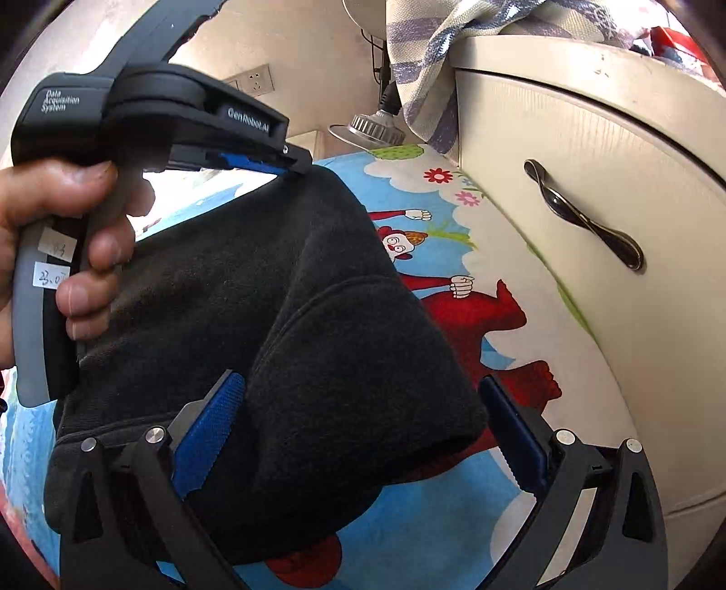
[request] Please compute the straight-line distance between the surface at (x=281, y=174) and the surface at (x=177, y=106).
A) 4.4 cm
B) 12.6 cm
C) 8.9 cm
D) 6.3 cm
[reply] B)
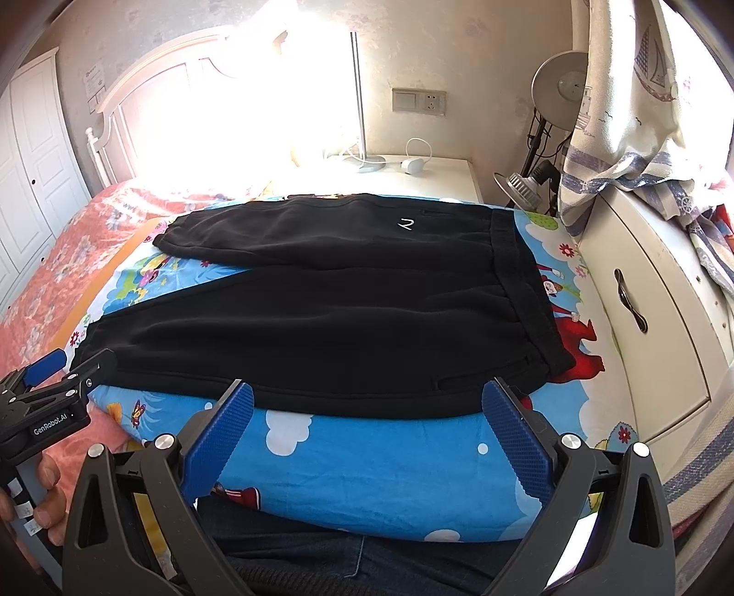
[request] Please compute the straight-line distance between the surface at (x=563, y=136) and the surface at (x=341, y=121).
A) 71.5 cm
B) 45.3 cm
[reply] A)
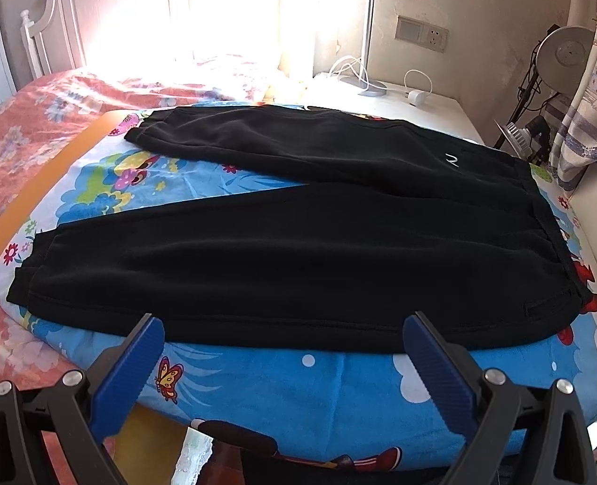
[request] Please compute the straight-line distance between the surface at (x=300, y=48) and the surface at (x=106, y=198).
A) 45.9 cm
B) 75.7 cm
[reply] B)
